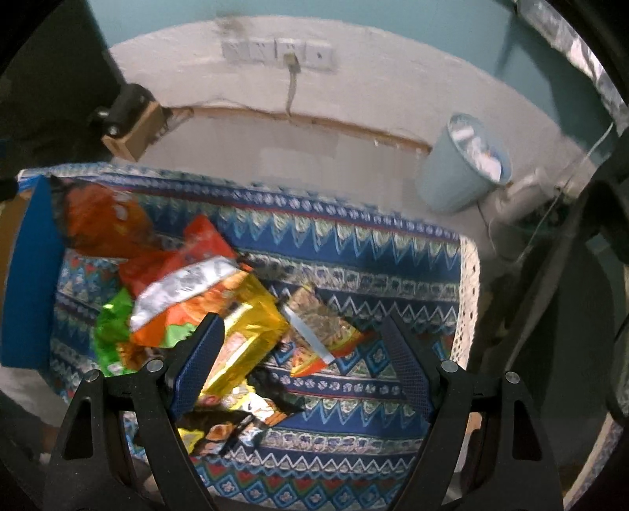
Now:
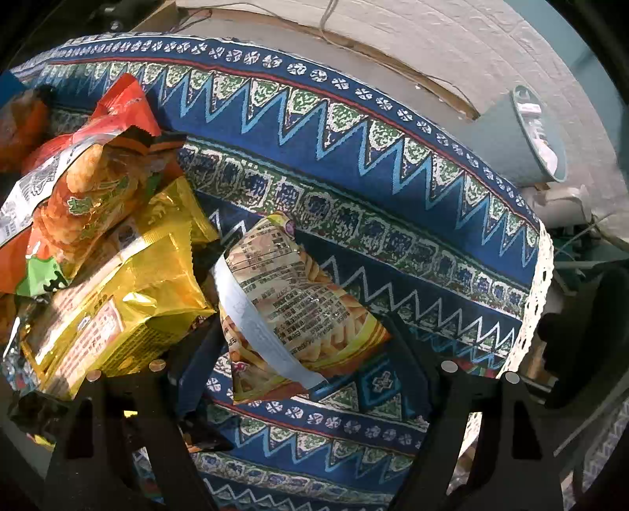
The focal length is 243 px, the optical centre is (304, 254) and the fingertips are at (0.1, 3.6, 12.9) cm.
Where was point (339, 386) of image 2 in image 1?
[355, 362]
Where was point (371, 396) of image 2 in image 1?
[375, 366]
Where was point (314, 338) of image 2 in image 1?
[329, 335]
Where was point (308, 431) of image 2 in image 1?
[345, 397]
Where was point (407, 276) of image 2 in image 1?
[374, 295]
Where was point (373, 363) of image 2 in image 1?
[371, 346]
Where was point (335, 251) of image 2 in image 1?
[335, 293]
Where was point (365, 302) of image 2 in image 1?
[355, 314]
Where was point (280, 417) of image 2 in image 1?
[326, 391]
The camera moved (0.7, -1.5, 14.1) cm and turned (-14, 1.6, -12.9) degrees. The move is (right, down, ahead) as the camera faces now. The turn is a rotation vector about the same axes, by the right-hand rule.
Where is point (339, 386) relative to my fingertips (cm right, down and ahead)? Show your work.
In image 1: (355, 362)
Lens distortion: large, but it has little effect on this depth
Without the rotation = (355, 362) rotated by (14, -1.6, 12.9) degrees = (327, 304)
Shift in y = 304 − 386 = -82 px
Pixels from centre = 304 − 254 = 50 px
Depth = (focal length × move down − pixels from centre × move ahead) ÷ shift = (243 × (-1.5) − 50 × 14.1) ÷ (-82) = (-364.5 − 705) ÷ (-82) = -1069.5 ÷ (-82) = 13.0 cm
Right of the camera ≈ 2.1 cm
Down from the camera ≈ 8.0 cm
Offset = (right, down, depth) − fingertips = (2.1, 8.0, 13.0) − (0.1, 3.6, 12.9) = (2.0, 4.4, 0.1) cm
Between the fingers? no
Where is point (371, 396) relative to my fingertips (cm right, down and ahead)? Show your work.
In image 1: (375, 366)
Lens distortion: large, but it has little effect on this depth
Without the rotation = (375, 366) rotated by (14, -1.6, 12.9) degrees = (344, 311)
Shift in y = 311 − 396 = -85 px
Pixels from centre = 311 − 254 = 57 px
Depth = (focal length × move down − pixels from centre × move ahead) ÷ shift = (243 × (-1.5) − 57 × 14.1) ÷ (-85) = (-364.5 − 803.7) ÷ (-85) = -1168.2 ÷ (-85) = 13.7 cm
Right of the camera ≈ 4.5 cm
Down from the camera ≈ 9.4 cm
Offset = (right, down, depth) − fingertips = (4.5, 9.4, 13.7) − (0.1, 3.6, 12.9) = (4.4, 5.8, 0.8) cm
Between the fingers? no
